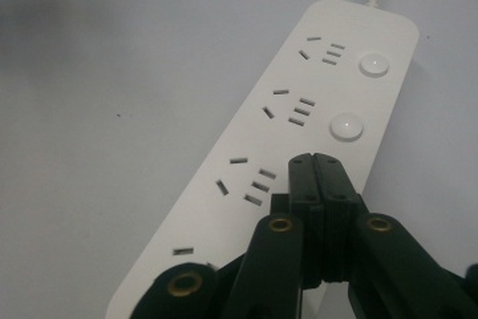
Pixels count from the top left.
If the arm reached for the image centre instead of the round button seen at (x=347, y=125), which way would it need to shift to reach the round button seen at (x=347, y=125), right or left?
right
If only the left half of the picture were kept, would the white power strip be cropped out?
yes
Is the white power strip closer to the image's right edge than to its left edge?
yes
